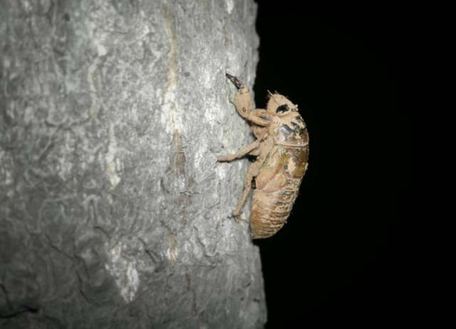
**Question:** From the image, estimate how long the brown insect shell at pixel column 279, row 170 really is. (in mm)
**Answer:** ~28 millimetres

